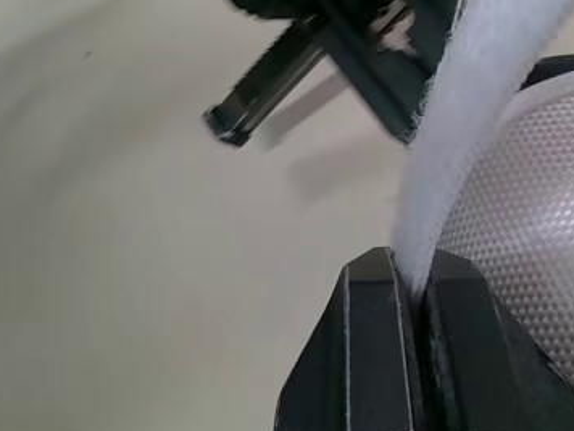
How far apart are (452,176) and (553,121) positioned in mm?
32

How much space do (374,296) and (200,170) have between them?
0.141 meters

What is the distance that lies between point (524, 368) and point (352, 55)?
92mm

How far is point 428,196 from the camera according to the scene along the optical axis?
89mm

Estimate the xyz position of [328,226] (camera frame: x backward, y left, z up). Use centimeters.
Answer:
(-18.4, -1.2, -0.3)

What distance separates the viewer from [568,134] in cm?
10.4

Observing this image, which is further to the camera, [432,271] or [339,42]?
[339,42]

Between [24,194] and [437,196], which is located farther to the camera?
[24,194]

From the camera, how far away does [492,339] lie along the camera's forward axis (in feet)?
0.251

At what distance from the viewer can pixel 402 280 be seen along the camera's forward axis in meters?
0.094

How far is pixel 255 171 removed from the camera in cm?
20.6

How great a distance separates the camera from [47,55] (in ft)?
0.961

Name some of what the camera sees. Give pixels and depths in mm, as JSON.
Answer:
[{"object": "white strap", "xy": [545, 10], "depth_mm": 63}]

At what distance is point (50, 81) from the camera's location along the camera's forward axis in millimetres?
283

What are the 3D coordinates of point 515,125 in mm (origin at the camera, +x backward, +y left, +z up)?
(-107, -40, 16)

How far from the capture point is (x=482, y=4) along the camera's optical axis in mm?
68

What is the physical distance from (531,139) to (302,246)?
90mm
